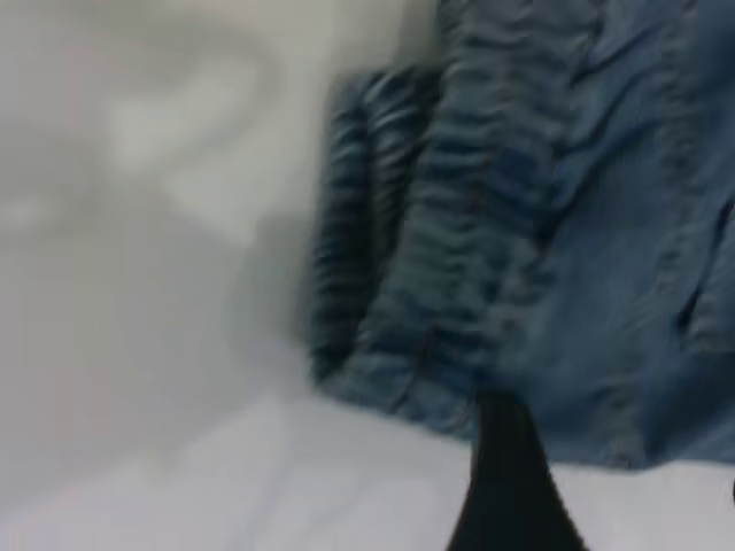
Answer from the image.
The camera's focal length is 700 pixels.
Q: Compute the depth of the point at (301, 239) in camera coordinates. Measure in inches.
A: Approximately 7.9 inches.
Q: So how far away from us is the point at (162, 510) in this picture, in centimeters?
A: Roughly 20.4 centimeters.
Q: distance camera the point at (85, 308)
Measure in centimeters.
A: Depth: 18.1 centimeters.
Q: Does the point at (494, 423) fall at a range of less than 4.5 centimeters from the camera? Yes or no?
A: No
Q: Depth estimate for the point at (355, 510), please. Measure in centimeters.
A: Roughly 23.1 centimeters from the viewpoint.
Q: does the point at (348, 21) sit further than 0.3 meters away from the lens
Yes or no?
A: No
